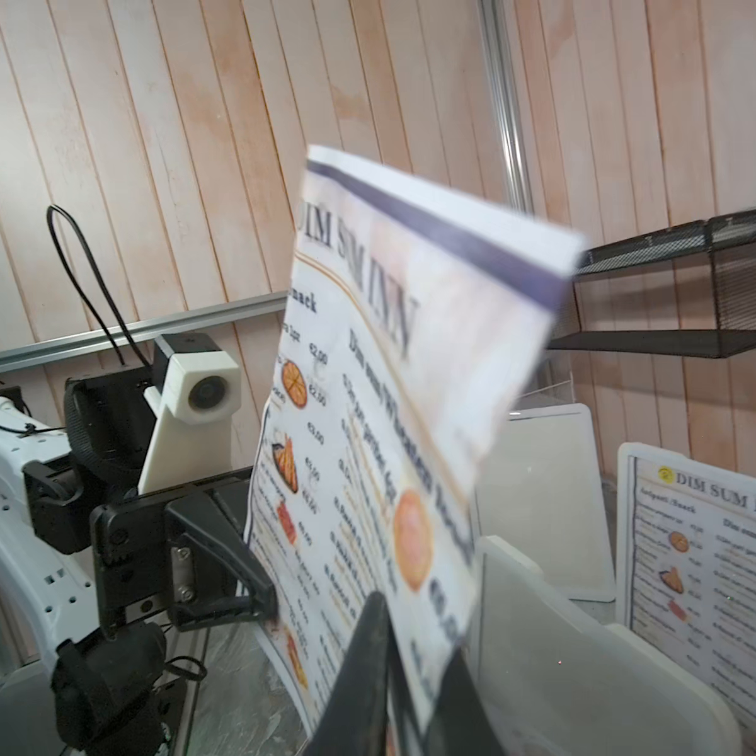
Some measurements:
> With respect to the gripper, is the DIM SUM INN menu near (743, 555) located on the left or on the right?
right
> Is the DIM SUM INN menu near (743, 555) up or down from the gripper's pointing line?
down
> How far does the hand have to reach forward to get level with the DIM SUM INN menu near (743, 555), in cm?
14.7
